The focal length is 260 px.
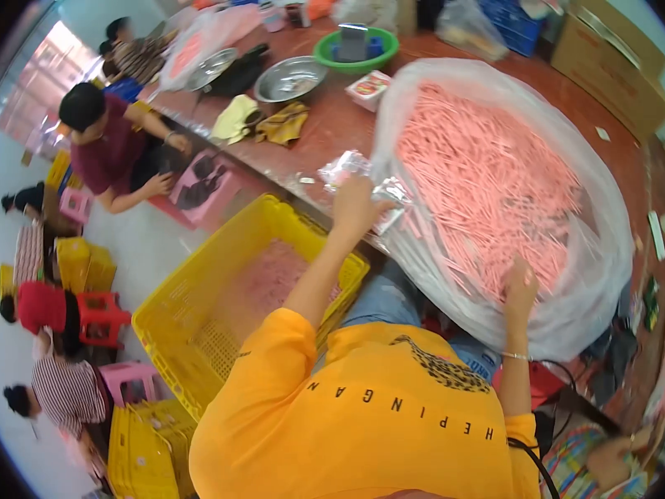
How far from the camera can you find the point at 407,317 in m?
0.573

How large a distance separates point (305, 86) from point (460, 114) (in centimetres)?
44.5

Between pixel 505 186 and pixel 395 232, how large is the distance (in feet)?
0.862

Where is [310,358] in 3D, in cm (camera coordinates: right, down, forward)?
(-3.5, 17.0, 37.4)

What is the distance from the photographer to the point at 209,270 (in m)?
0.757

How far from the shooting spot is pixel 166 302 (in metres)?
0.616

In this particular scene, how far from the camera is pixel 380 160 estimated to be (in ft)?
1.645

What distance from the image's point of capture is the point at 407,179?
48.6cm

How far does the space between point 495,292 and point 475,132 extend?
320 mm

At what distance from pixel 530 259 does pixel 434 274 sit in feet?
0.693

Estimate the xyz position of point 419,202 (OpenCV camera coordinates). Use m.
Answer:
(0.171, -0.094, 0.477)

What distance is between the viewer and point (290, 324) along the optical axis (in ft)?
1.196

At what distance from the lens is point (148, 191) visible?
87.2 cm

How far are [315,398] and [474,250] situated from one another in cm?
38.3

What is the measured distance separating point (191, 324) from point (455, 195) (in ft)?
3.000

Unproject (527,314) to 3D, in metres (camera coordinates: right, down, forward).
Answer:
(0.322, 0.109, 0.321)

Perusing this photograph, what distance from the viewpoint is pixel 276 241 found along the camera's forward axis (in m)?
0.890

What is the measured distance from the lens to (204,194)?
895 millimetres
